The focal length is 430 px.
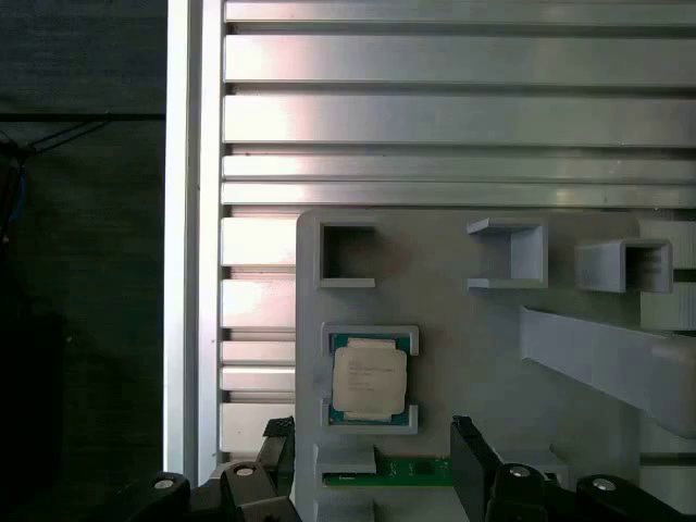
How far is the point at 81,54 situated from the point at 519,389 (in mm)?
1221

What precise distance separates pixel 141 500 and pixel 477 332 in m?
0.216

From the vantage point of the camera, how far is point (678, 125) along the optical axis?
272mm

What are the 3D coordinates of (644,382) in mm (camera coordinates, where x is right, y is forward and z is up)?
(113, 162, -44)

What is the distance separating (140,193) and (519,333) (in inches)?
38.67

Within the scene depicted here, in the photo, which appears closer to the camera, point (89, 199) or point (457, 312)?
point (457, 312)

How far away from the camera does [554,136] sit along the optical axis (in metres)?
0.274

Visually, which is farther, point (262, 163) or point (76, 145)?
point (76, 145)

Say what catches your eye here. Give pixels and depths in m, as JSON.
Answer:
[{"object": "cpu", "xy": [369, 377], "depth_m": 0.252}]

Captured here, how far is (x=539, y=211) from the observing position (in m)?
0.273

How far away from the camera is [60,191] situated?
1.022 meters

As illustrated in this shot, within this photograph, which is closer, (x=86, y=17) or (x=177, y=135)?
(x=177, y=135)

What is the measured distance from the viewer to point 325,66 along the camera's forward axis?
10.82 inches

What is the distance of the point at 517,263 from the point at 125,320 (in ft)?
3.211

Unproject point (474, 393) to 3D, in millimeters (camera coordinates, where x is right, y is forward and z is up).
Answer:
(80, 268, -80)

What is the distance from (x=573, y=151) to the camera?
27.7 centimetres

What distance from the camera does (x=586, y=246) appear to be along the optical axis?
0.253 m

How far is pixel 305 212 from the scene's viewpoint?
0.272 m
